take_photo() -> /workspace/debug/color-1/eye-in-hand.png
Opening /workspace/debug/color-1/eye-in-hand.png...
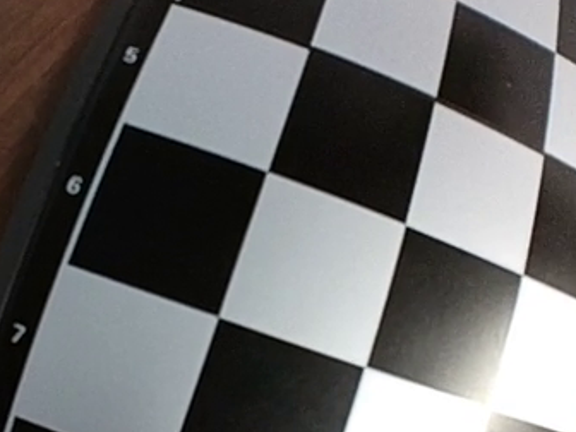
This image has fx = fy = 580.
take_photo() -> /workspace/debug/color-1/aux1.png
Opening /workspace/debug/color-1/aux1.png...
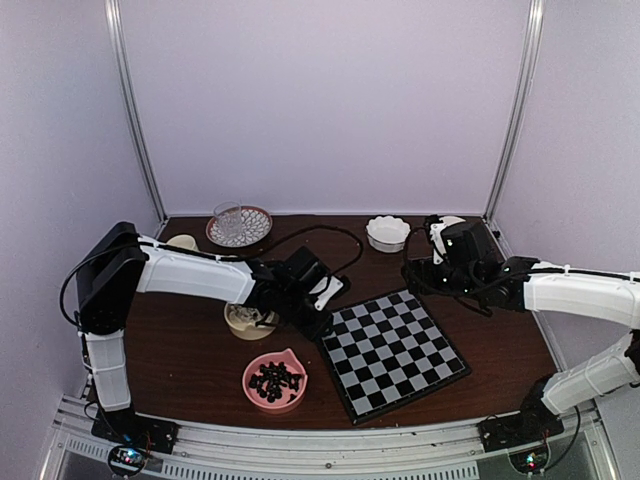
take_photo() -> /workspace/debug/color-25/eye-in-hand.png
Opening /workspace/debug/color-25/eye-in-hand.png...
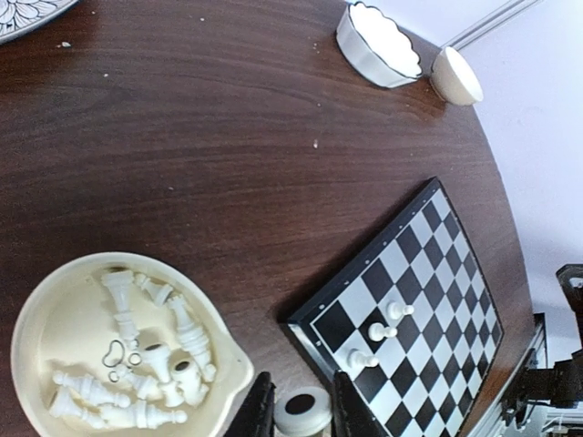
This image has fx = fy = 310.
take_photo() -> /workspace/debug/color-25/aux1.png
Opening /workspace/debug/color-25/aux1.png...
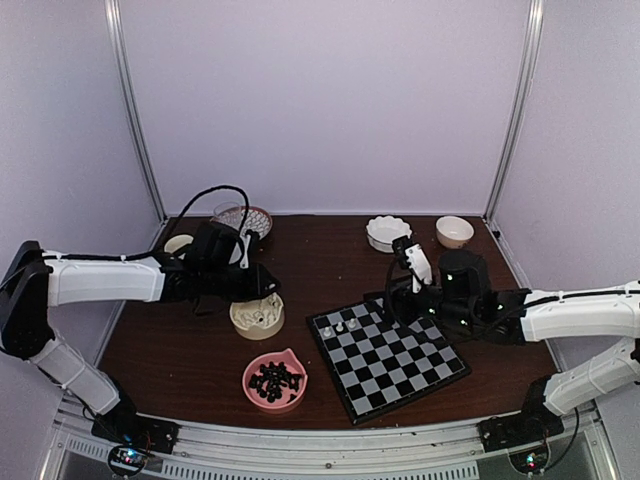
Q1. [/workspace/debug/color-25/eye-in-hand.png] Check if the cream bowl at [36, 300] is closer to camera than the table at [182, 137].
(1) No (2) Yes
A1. (2)

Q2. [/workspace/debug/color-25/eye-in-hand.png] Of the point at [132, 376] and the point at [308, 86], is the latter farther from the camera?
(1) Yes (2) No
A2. (1)

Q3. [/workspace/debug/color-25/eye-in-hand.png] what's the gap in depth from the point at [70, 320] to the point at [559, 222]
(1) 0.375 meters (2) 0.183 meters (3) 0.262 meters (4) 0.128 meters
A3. (1)

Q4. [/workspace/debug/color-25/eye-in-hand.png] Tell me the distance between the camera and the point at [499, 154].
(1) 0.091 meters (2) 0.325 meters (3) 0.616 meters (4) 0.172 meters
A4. (3)

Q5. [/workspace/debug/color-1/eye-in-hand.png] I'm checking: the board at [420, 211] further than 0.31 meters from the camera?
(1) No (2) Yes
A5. (1)

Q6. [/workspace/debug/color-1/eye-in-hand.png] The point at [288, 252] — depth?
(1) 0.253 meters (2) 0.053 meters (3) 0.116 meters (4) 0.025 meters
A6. (3)

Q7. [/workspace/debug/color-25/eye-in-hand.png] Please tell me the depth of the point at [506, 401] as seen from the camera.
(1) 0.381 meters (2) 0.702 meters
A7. (1)

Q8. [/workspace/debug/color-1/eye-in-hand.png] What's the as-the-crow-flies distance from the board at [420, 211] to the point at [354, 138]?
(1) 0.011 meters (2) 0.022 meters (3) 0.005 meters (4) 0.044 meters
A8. (2)

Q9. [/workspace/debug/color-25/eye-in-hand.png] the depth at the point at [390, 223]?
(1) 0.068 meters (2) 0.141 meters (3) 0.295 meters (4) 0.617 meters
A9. (3)

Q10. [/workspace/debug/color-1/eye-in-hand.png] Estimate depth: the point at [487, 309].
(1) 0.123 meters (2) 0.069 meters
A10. (1)

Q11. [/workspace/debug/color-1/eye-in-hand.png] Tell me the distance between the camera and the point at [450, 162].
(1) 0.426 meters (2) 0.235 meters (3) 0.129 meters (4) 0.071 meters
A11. (3)

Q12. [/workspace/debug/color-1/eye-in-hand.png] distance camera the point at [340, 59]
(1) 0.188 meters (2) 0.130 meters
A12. (2)

